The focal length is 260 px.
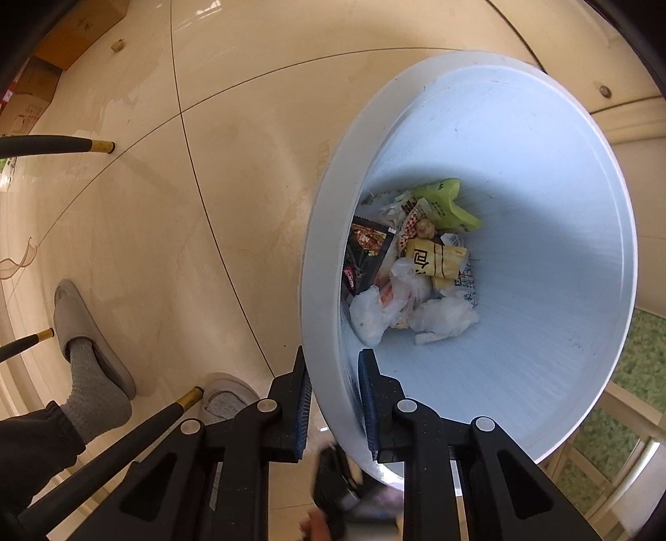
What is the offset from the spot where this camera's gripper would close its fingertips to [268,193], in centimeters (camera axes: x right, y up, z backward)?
(-6.9, 13.0, -14.2)

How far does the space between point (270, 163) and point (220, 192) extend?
68 millimetres

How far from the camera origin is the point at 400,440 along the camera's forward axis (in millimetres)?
61

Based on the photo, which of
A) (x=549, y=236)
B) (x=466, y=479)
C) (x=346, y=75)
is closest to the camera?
(x=466, y=479)

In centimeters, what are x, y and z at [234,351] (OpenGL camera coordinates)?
(-12.8, -9.7, -31.7)

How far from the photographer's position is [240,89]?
240mm

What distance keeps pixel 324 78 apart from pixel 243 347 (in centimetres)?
35.6

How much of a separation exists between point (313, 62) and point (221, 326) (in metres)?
0.358

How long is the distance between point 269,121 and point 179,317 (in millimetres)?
277

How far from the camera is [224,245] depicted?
0.284 metres

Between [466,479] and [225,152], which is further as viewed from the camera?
[225,152]

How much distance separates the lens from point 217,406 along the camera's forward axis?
31.1 cm

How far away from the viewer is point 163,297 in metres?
0.298

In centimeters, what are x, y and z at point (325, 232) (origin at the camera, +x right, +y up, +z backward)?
(-0.2, 1.4, -7.7)

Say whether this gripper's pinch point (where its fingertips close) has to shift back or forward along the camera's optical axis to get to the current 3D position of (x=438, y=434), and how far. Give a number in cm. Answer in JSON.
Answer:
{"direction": "back", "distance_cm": 7.6}

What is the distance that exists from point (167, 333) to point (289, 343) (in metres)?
0.184

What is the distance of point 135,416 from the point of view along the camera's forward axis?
35.3 cm

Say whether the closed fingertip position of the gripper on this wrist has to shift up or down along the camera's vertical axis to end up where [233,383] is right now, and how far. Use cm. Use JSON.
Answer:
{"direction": "down", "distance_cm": 11.5}

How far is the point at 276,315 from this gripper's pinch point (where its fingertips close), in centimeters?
18.4

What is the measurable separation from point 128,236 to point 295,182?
0.250m

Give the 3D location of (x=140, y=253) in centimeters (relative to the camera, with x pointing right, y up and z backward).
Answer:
(-26.1, 3.4, -28.2)

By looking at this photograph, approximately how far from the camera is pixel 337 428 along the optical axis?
0.086 meters

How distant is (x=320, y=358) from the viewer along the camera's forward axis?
83 millimetres

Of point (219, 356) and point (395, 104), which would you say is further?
point (219, 356)

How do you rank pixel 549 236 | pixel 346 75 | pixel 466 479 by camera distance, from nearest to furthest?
pixel 466 479 < pixel 549 236 < pixel 346 75

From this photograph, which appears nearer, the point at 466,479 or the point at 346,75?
the point at 466,479

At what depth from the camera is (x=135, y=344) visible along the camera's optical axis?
12.35 inches
